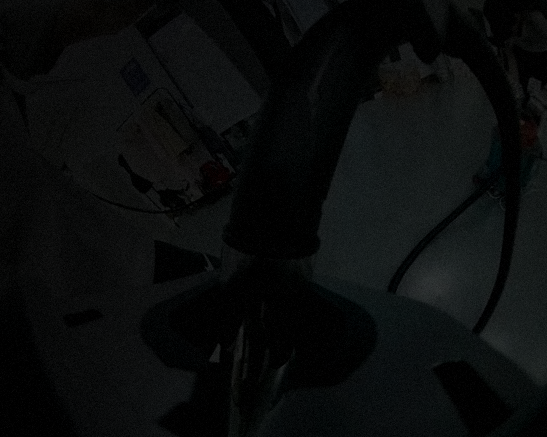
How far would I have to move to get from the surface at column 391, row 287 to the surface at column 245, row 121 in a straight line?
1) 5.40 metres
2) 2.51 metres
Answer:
2
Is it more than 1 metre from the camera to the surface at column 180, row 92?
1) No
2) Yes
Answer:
2
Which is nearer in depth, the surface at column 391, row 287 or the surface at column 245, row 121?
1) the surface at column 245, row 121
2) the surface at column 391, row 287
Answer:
2
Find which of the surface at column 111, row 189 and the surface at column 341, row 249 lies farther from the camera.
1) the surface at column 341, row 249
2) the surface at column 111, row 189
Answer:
2
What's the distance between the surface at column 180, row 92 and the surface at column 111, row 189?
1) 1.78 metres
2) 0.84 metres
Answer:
1
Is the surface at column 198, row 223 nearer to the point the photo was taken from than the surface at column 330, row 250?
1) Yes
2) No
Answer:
2
